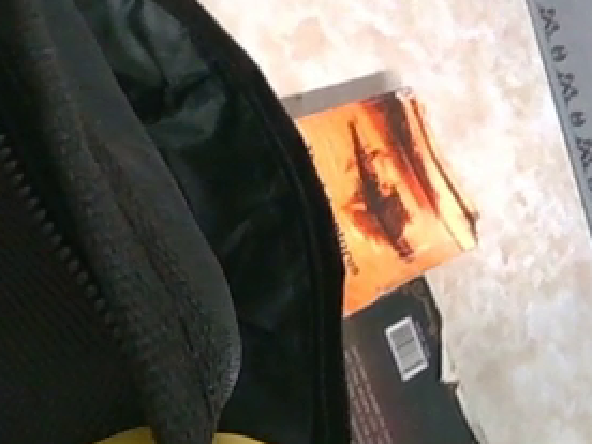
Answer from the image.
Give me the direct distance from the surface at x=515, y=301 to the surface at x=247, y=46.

~26.6 cm

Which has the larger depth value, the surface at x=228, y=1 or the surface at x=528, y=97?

the surface at x=528, y=97

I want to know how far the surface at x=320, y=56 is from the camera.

~50.8 cm

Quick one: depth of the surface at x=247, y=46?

~46.8 cm

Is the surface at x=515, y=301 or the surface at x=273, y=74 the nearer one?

the surface at x=273, y=74

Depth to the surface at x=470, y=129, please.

~59.8 cm

